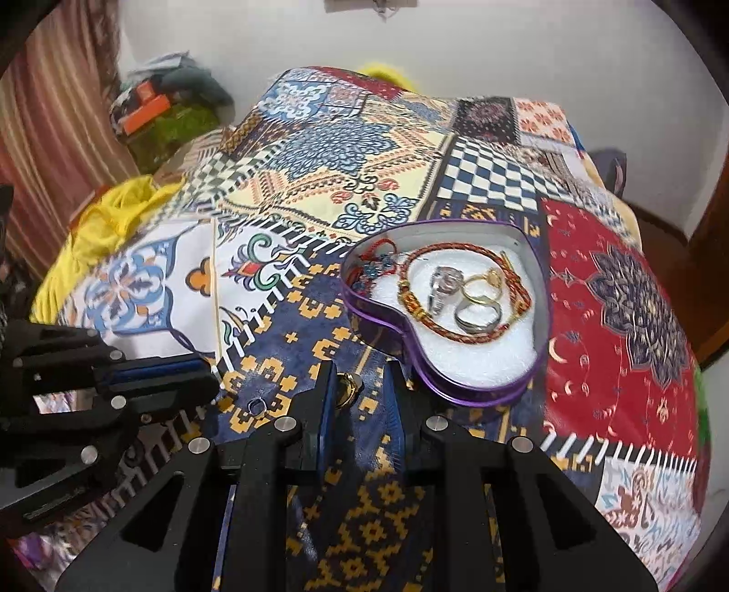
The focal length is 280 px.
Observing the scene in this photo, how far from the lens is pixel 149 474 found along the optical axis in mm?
85

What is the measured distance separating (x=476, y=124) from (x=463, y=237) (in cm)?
50.4

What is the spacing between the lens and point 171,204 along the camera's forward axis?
0.351 metres

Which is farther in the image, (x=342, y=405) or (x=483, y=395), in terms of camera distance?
(x=342, y=405)

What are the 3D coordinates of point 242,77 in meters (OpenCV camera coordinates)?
(-0.632, -1.258, 1.112)

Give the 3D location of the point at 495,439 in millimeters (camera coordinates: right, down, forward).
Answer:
(57, 56, 94)

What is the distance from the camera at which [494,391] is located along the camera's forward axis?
0.264 feet

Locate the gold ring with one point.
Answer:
(348,387)

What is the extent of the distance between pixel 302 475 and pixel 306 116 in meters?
0.552

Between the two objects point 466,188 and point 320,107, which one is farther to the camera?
point 320,107

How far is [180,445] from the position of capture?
0.337ft

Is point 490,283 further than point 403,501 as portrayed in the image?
Yes

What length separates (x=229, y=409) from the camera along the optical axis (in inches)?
4.76

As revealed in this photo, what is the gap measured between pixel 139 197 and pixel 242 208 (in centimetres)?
53.1

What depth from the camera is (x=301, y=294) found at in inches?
6.38

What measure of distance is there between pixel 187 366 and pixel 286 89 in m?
0.598

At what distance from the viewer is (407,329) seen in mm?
102

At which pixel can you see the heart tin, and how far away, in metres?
[387,328], 0.114 metres

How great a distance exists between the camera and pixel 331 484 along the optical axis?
0.095 metres
